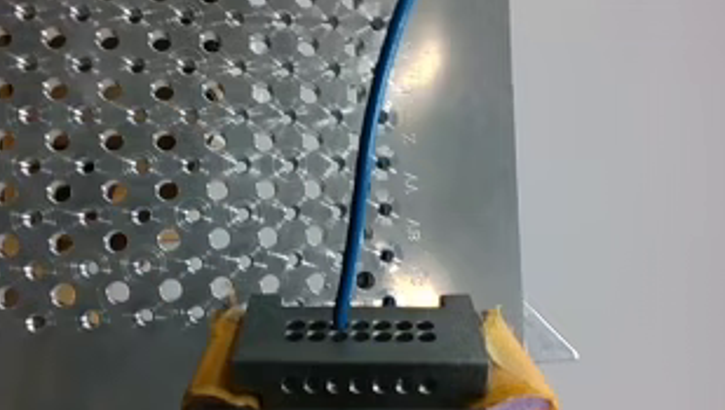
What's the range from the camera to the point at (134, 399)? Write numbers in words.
twenty-seven centimetres
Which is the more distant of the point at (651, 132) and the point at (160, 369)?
the point at (651, 132)
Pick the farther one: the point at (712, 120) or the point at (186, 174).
the point at (712, 120)
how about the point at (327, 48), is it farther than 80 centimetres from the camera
no
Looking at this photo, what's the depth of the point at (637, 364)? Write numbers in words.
thirty-five centimetres
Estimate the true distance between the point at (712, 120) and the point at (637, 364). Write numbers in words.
thirteen centimetres
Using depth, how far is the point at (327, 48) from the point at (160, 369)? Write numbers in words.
fifteen centimetres
